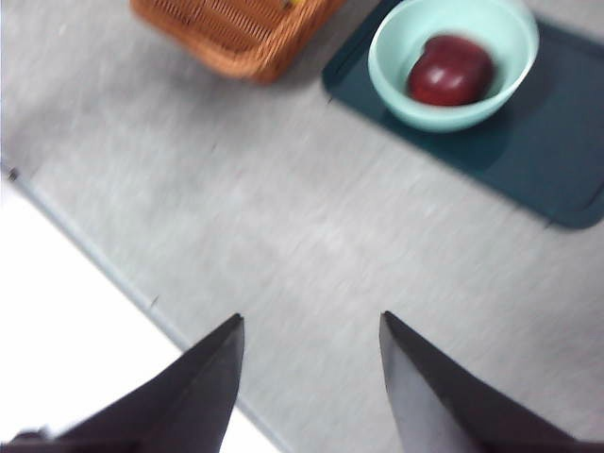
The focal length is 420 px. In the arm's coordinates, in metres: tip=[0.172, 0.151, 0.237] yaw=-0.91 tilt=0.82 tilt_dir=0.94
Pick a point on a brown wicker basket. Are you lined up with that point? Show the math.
Brown wicker basket: pixel (243, 38)
Spot straight below the gripper: (389, 377)
Error right in the image ~ -0.129 m
Error up in the image ~ 0.339 m
Image right, in the arm's axes = (cos(yaw), sin(yaw)) = (cos(-0.91), sin(-0.91)) = (0.614, -0.790)
Image up, in the arm's axes = (-sin(yaw), cos(yaw)) = (0.790, 0.614)
Move = error right * image right + error up * image up = -0.129 * (0.614, -0.790) + 0.339 * (0.790, 0.614) = (0.189, 0.310) m
Goal = tip + move = (0.172, 0.151) + (0.189, 0.310) = (0.361, 0.461) m
Distance to move = sqrt(0.189**2 + 0.310**2) = 0.363 m
Lined up (within 0.02 m)? 0.363 >= 0.02, so no
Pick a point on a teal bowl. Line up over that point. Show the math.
Teal bowl: pixel (502, 25)
Spot straight below the gripper: (389, 377)
Error right in the image ~ 0.112 m
Error up in the image ~ 0.264 m
Image right, in the arm's axes = (cos(yaw), sin(yaw)) = (cos(-0.91), sin(-0.91)) = (0.614, -0.790)
Image up, in the arm's axes = (-sin(yaw), cos(yaw)) = (0.790, 0.614)
Move = error right * image right + error up * image up = 0.112 * (0.614, -0.790) + 0.264 * (0.790, 0.614) = (0.277, 0.074) m
Goal = tip + move = (0.172, 0.151) + (0.277, 0.074) = (0.449, 0.225) m
Distance to move = sqrt(0.277**2 + 0.074**2) = 0.287 m
Lined up before moving (within 0.02 m)? 0.287 >= 0.02, so no
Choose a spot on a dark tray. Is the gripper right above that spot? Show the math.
Dark tray: pixel (538, 151)
Spot straight below the gripper: (389, 377)
Error right in the image ~ 0.129 m
Error up in the image ~ 0.169 m
Image right, in the arm's axes = (cos(yaw), sin(yaw)) = (cos(-0.91), sin(-0.91)) = (0.614, -0.790)
Image up, in the arm's axes = (-sin(yaw), cos(yaw)) = (0.790, 0.614)
Move = error right * image right + error up * image up = 0.129 * (0.614, -0.790) + 0.169 * (0.790, 0.614) = (0.213, 0.002) m
Goal = tip + move = (0.172, 0.151) + (0.213, 0.002) = (0.385, 0.153) m
Distance to move = sqrt(0.213**2 + 0.002**2) = 0.213 m
Lined up (within 0.02 m)? 0.213 >= 0.02, so no
